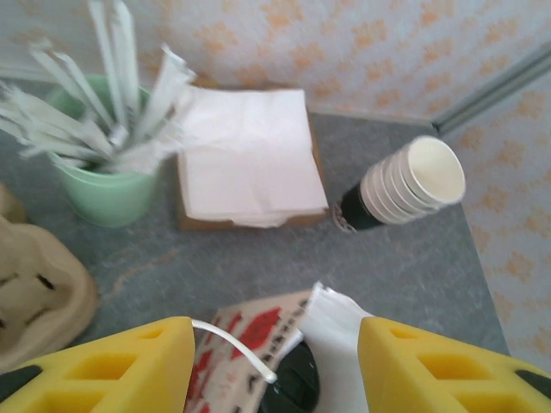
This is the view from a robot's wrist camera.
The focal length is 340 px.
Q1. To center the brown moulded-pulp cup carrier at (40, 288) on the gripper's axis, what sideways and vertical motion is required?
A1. 0.219 meters left; 0.132 meters down

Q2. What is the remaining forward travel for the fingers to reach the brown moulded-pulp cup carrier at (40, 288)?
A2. around 0.175 meters

